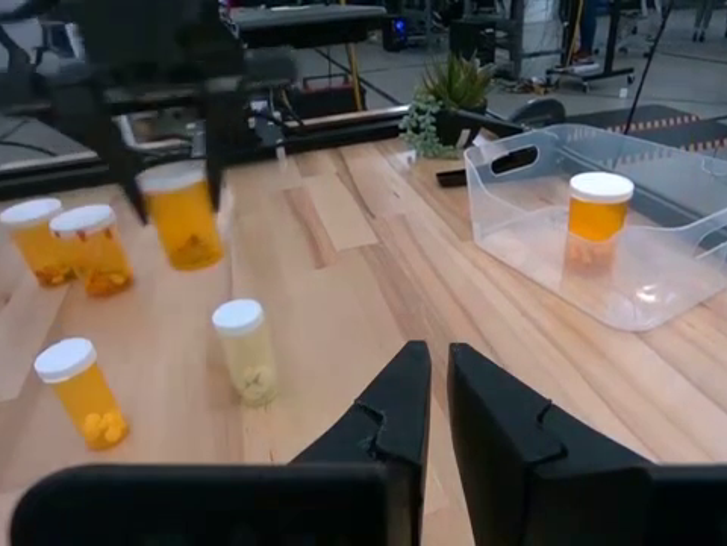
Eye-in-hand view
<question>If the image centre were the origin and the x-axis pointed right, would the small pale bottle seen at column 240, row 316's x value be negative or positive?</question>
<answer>negative</answer>
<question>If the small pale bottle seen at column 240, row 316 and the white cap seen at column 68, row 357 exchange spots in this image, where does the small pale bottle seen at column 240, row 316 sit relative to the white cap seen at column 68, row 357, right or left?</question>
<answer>left</answer>
